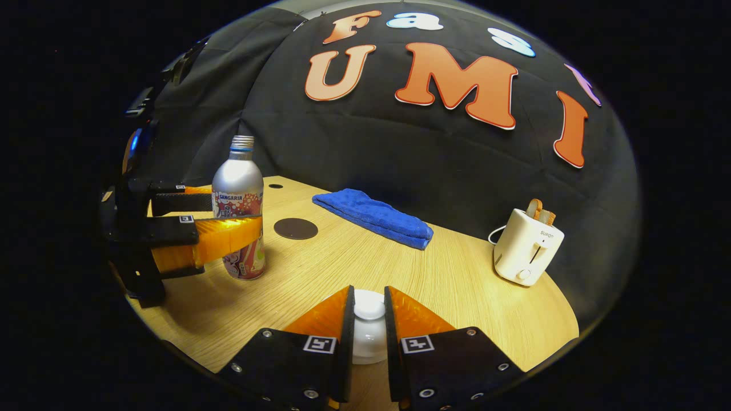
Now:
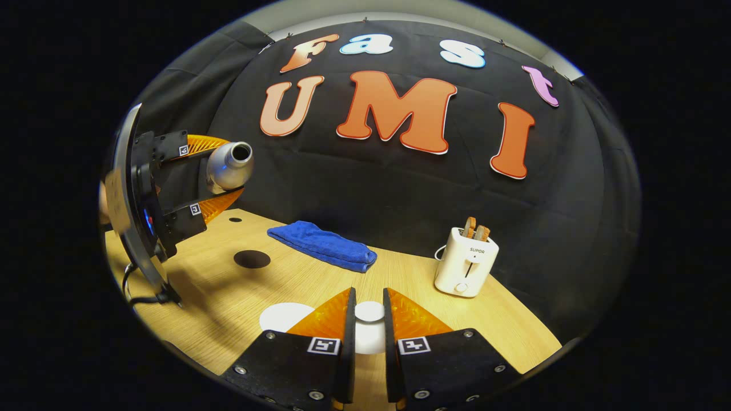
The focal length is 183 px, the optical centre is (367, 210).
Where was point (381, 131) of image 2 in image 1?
[445, 99]
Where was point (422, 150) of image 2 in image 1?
[489, 123]
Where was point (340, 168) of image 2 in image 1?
[400, 134]
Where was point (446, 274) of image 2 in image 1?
[511, 258]
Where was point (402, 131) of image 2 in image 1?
[467, 102]
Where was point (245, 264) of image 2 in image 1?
[288, 234]
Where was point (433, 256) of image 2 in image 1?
[486, 238]
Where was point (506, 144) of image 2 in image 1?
[567, 130]
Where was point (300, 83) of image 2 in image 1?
[349, 51]
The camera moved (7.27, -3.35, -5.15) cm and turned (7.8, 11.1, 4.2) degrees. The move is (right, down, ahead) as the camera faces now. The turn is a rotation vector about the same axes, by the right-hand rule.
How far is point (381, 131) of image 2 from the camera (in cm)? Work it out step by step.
Same point in image 1: (445, 99)
Lens distortion: too large to triangulate
Depth by eye ≈ 54.8 cm
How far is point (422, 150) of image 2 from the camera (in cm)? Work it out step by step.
Same point in image 1: (489, 123)
Lens distortion: too large to triangulate
Depth by eye ≈ 52.6 cm
